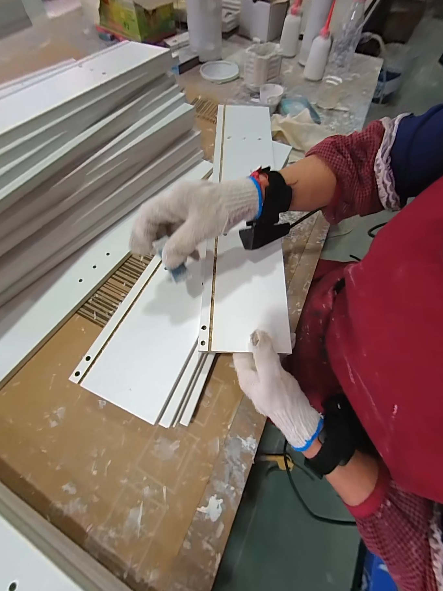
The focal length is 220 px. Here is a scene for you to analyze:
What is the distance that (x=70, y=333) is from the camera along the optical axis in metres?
0.369

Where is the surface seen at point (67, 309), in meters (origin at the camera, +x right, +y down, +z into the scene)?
(-0.251, 0.021, 0.379)

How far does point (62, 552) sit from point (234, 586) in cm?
92.5

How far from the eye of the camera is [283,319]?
0.999 ft

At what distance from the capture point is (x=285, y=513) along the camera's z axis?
2.939ft

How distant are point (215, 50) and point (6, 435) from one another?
3.623 ft

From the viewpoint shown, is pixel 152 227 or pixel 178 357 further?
pixel 178 357

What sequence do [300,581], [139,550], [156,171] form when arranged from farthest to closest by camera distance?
1. [300,581]
2. [156,171]
3. [139,550]

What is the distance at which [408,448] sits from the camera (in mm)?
150

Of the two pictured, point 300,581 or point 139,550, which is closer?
point 139,550

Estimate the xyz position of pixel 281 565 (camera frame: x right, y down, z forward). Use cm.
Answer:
(21.5, 94.9, 84.0)

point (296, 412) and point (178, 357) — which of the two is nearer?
point (296, 412)

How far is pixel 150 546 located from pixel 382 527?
24.9 cm

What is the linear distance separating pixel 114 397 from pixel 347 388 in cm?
26.2

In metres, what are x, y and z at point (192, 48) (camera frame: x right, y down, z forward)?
(-0.095, -0.815, 0.694)

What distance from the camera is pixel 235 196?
233mm

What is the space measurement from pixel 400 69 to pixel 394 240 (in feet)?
8.767

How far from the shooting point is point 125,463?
305 millimetres

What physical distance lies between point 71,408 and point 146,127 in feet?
1.520

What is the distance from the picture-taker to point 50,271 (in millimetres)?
392

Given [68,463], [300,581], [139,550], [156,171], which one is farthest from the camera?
[300,581]

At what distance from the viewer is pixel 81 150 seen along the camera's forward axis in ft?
1.098

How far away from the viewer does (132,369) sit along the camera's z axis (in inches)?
11.55
